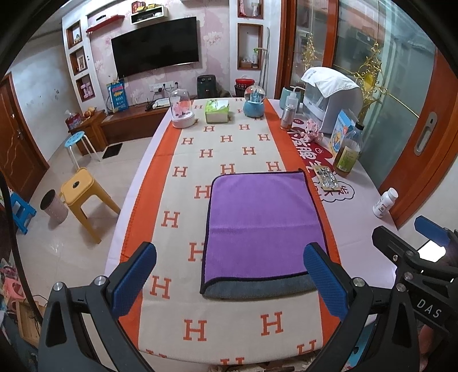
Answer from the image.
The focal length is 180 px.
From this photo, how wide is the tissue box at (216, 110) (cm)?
I'd say 10.5 cm.
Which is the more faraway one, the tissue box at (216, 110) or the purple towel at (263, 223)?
The farther one is the tissue box.
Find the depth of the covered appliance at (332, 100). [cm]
It's about 54.9 cm away.
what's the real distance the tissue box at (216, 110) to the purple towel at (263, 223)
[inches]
I'd say 21.1 in.
